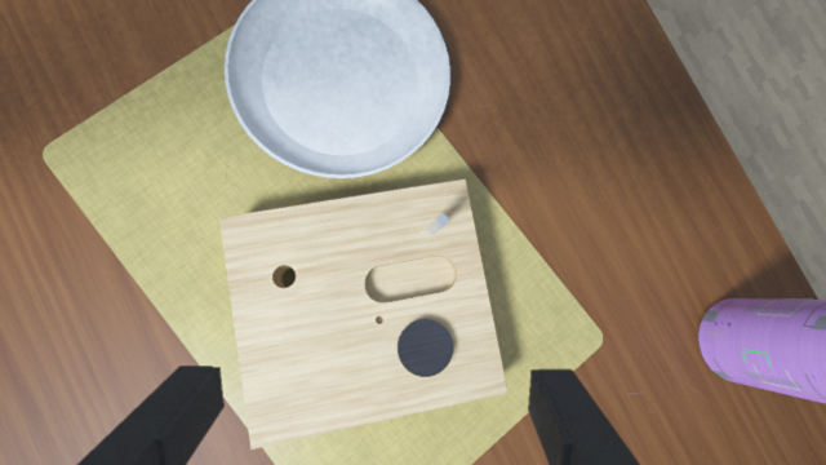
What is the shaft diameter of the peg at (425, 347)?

1.5 inches

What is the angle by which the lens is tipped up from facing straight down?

10 degrees

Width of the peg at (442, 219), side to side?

0.3 inches

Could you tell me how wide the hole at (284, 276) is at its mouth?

0.6 inches

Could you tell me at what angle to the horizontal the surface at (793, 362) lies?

90 degrees

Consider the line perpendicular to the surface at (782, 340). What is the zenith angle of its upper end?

90 degrees

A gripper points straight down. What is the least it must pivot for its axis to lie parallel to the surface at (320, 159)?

59 degrees

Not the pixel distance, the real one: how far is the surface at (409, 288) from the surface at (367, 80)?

6.7 inches

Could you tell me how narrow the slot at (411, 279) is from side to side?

1.0 inches

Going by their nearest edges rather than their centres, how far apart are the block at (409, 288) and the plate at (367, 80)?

0.7 inches

